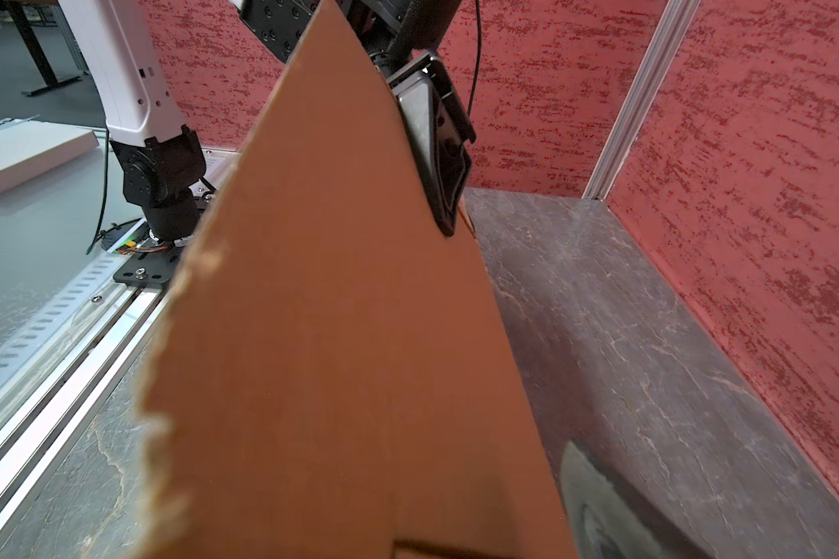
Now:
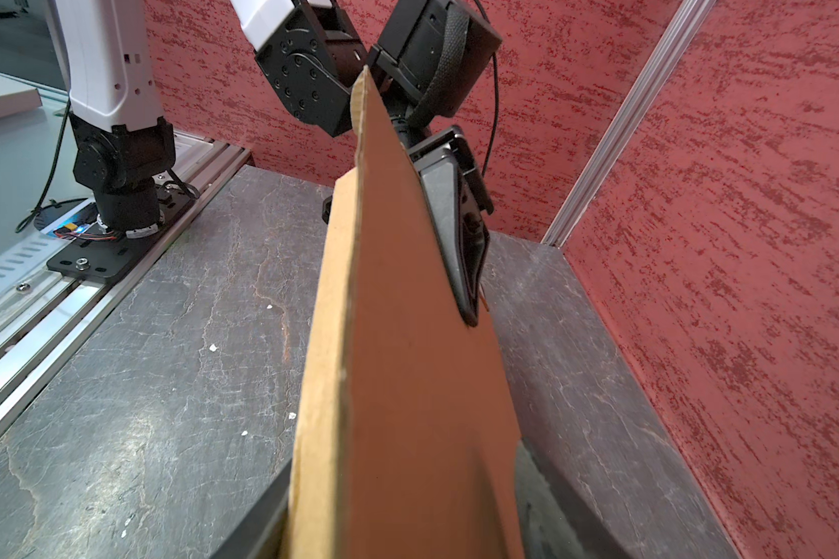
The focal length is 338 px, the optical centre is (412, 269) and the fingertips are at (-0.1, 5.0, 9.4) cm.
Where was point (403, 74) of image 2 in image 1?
[384, 7]
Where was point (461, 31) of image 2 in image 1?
out of view
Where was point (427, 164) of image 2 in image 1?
[404, 88]
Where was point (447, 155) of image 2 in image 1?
[422, 77]
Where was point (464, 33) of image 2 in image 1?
out of view
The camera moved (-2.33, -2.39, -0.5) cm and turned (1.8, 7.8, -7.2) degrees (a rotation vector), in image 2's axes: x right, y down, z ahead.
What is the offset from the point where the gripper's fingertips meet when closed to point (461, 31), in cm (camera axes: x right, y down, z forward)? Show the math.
Same point in image 1: out of view, so can't triangulate
Depth by eye ~ 21.1 cm
Right of the camera ~ 3.1 cm
Down from the camera ~ -13.9 cm
Offset = (right, down, depth) - fingertips = (3.1, -13.9, 21.1) - (-0.1, 5.0, 9.4) = (3.2, -18.9, 11.7) cm
Would the fingertips close on that exact spot? no
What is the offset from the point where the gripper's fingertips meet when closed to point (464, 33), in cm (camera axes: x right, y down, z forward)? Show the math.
Same point in image 1: out of view, so can't triangulate
Depth by eye ~ 21.1 cm
Right of the camera ~ 3.3 cm
Down from the camera ~ -13.8 cm
Offset = (right, down, depth) - fingertips = (3.3, -13.8, 21.1) - (-0.1, 5.0, 9.4) = (3.4, -18.8, 11.7) cm
Would the fingertips close on that exact spot? no
